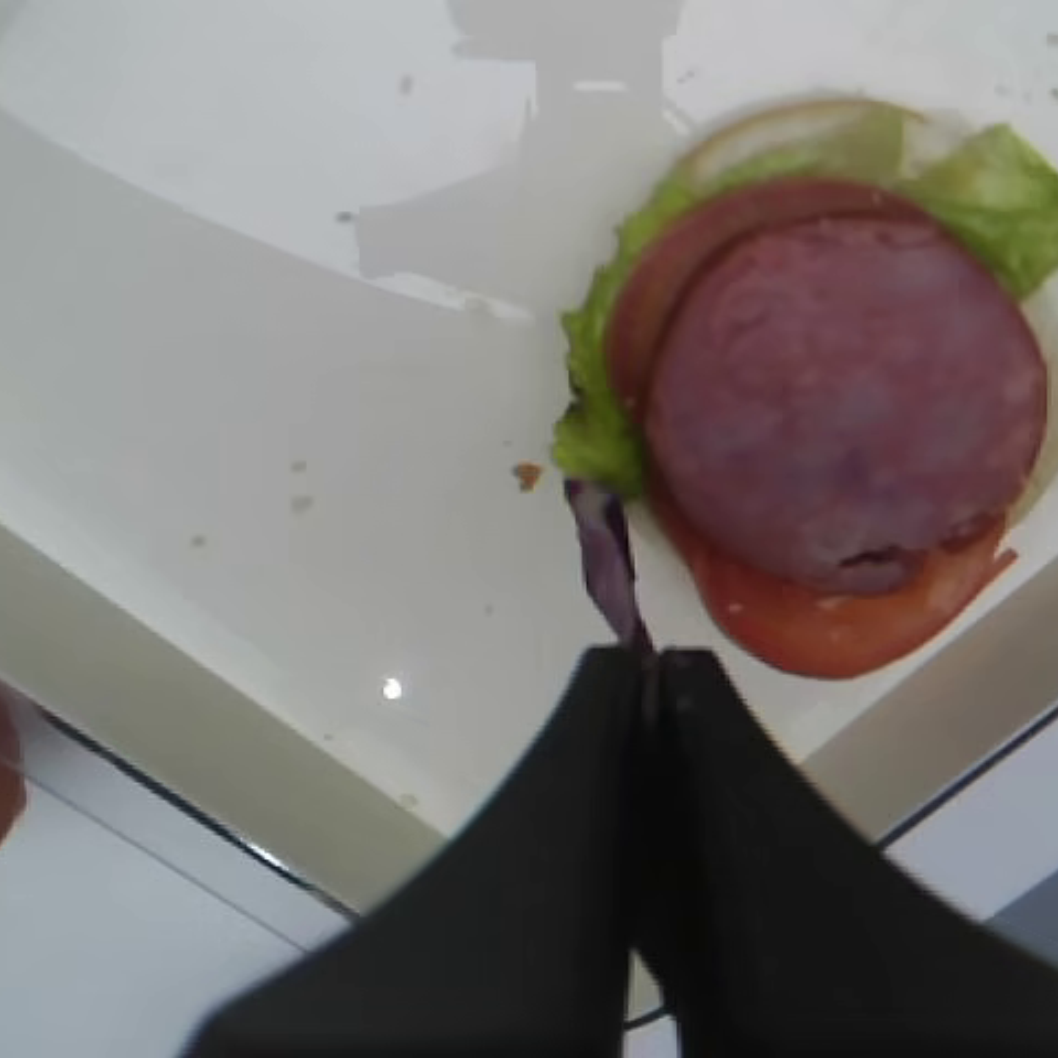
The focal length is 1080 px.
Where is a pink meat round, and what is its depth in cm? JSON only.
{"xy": [849, 402], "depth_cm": 16.7}
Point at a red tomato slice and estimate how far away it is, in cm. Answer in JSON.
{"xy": [801, 629], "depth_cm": 19.4}
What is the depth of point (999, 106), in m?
0.184
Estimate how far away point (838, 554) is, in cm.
18.3
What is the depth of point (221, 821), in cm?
21.0
